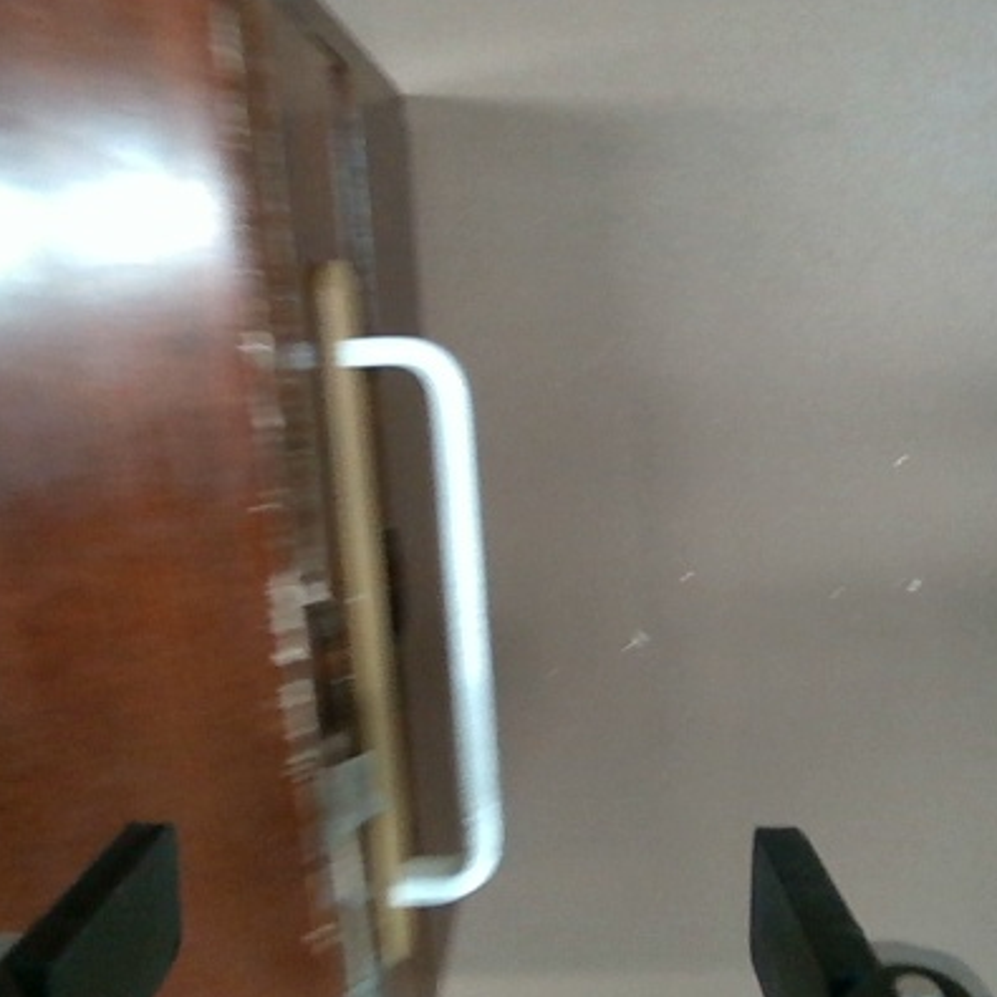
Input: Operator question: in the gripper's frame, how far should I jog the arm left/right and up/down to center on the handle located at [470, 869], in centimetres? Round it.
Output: left 1, down 6
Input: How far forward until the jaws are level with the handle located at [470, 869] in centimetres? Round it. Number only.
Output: 12
